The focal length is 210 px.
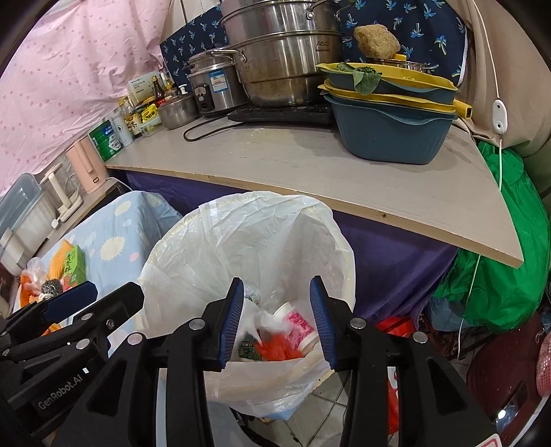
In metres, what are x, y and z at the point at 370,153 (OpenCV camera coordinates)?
(0.140, -0.117, 0.283)

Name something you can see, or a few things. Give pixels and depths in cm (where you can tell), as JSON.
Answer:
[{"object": "green bag", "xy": [499, 275]}, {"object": "white plastic bag", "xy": [172, 265], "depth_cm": 26.6}, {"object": "pink-and-white cup", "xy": [300, 327], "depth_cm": 33.8}]

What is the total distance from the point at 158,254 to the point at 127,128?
0.960 meters

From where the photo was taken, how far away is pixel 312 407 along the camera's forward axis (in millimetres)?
609

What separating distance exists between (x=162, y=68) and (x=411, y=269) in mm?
1532

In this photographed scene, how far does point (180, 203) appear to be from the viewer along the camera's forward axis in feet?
2.185

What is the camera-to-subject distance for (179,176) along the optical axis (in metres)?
0.392

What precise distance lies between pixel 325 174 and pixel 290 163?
0.219ft

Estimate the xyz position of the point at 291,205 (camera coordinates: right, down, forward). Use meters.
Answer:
(0.017, -0.031, 0.260)

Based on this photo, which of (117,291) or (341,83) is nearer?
(117,291)

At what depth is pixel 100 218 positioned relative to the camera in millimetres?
393

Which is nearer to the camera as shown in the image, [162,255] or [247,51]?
[162,255]

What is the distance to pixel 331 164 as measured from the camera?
0.985ft

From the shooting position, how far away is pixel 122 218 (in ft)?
1.229

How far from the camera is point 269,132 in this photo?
0.433 m

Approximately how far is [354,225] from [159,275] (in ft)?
1.085

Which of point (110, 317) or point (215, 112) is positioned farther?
point (215, 112)

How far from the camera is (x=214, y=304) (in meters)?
0.090
